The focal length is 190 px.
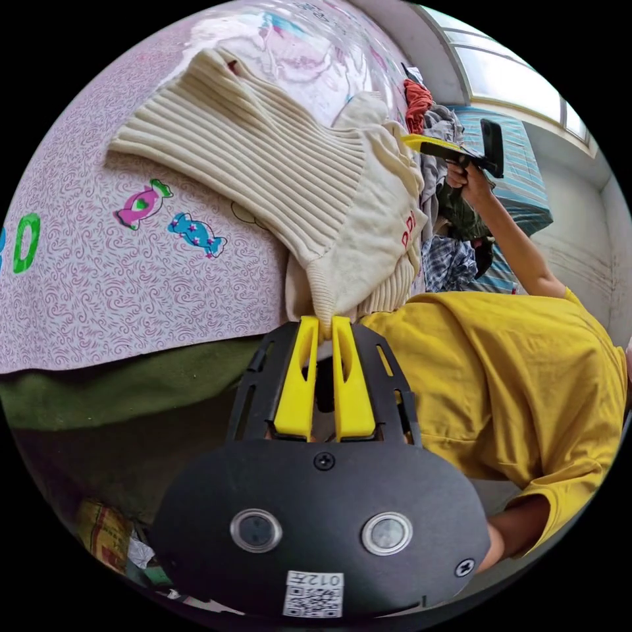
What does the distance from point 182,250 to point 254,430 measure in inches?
6.01

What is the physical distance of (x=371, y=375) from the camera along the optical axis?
0.082 metres

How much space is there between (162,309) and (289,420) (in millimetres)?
143

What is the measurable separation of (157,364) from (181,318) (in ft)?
0.164

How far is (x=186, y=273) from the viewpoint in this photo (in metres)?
0.134

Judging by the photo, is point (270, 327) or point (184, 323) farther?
point (270, 327)

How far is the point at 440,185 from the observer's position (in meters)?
0.601

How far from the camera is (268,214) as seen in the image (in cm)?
16.8

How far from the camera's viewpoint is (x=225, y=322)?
0.573 feet

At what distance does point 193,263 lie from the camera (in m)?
0.137

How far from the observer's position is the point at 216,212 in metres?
0.140

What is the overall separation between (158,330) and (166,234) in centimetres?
8.1

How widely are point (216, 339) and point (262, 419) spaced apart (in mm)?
136

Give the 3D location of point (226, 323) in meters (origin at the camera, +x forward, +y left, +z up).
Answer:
(0.176, 0.095, -0.002)

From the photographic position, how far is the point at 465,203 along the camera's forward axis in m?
0.676

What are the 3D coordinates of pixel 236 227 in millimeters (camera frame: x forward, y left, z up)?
(159, 81, 93)

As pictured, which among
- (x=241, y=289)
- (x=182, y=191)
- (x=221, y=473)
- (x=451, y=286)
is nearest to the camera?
(x=221, y=473)

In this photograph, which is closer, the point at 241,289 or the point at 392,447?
the point at 392,447

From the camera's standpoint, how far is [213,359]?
173 millimetres

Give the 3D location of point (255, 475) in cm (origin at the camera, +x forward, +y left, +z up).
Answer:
(4.2, 1.9, -4.6)

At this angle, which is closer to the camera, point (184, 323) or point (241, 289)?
point (184, 323)

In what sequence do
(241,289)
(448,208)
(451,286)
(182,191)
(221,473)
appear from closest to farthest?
(221,473) < (182,191) < (241,289) < (448,208) < (451,286)

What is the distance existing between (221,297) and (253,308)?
0.127 ft
